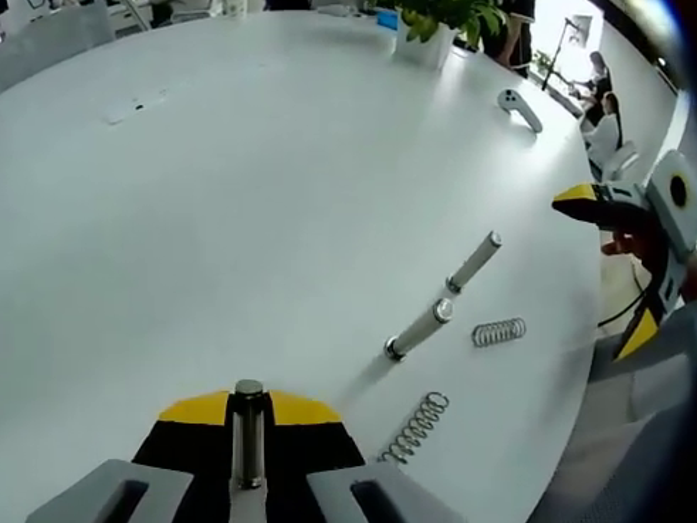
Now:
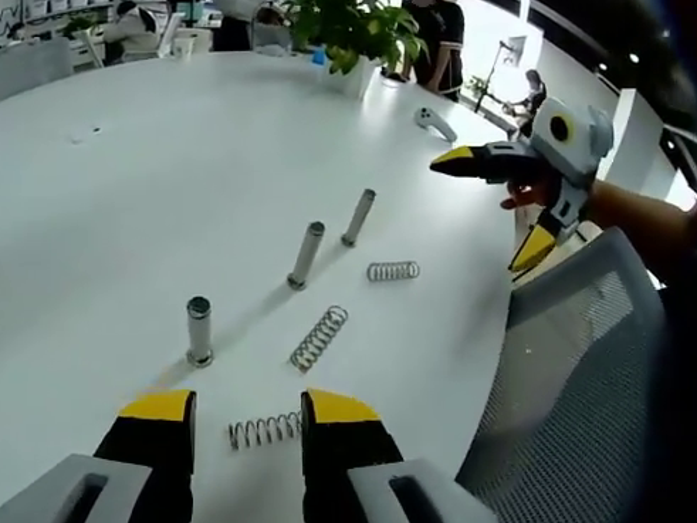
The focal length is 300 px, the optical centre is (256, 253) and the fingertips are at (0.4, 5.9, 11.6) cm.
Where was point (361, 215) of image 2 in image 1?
[478, 262]
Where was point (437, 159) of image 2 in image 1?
[558, 194]
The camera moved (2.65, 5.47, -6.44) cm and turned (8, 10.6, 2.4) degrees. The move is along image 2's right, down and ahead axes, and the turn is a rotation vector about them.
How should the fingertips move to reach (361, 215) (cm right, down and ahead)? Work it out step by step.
In image 1: (478, 262)
Lens distortion: significant, but it mostly cancels in the depth
Corrected for the turn = (478, 262) rotated by (-8, -10.6, -2.4) degrees = (405, 294)
Shift in y = 294 − 215 = 79 px
Pixels from centre = 294 − 253 = 41 px
Depth = (focal length × move down − pixels from centre × move ahead) / shift = (300 × 5.47 − 41 × (-6.44)) / 79 = (1641 − (-264.04)) / 79 = 1905.04 / 79 = 24.1 cm
Right of the camera ≈ 8.9 cm
Down from the camera ≈ -3.2 cm
From the fingertips = (right, down, depth) − fingertips = (8.9, -3.2, 24.1) − (0.4, 5.9, 11.6) = (8.5, -9.1, 12.5) cm
Between the fingers? no
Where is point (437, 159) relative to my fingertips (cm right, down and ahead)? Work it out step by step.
In image 1: (558, 194)
Lens distortion: too large to triangulate
Estimated depth ≈ 24.3 cm
Right of the camera ≈ 17.7 cm
Down from the camera ≈ -9.1 cm
From the fingertips = (right, down, depth) − fingertips = (17.7, -9.1, 24.3) − (0.4, 5.9, 11.6) = (17.3, -15.0, 12.7) cm
Between the fingers? no
